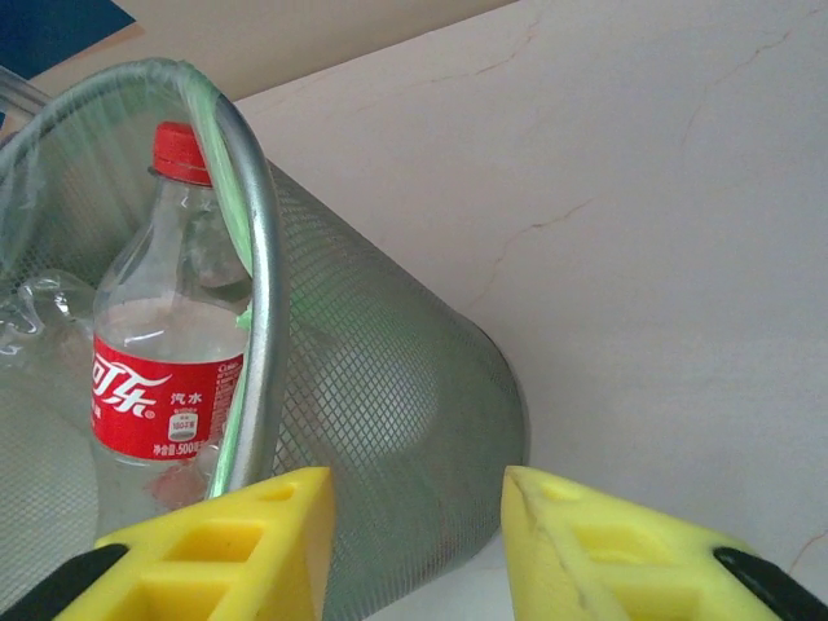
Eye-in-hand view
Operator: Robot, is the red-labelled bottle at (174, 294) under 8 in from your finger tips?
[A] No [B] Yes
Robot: B
